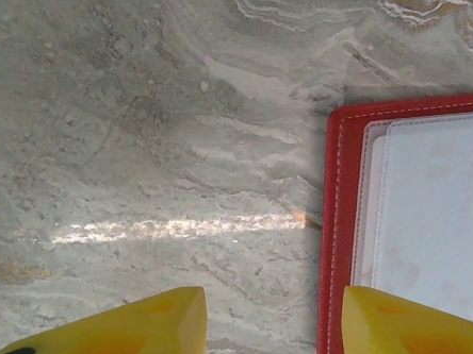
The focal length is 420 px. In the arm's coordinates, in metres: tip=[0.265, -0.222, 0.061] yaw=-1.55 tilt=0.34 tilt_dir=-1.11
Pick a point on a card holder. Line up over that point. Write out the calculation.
Card holder: pixel (340, 216)
Where the gripper would land: (229, 218)
Gap right in the picture ≈ 0.036 m
Gap up in the picture ≈ 0.000 m
Picture right, in the arm's axes = (cos(yaw), sin(yaw)) = (cos(-1.55), sin(-1.55)) = (0.021, -1.000)
Picture up, in the arm's axes = (-sin(yaw), cos(yaw)) = (1.000, 0.021)
Move = gap right × picture right + gap up × picture up = 0.036 × (0.021, -1.000) + 0.000 × (1.000, 0.021) = (0.001, -0.036) m
Target = tip + move = (0.265, -0.222) + (0.001, -0.036) = (0.266, -0.258) m
Distance to move = √(0.001² + (-0.036)²) = 0.036 m
Lined up to begin with (within 0.02 m)? 0.036 ≥ 0.02, so no
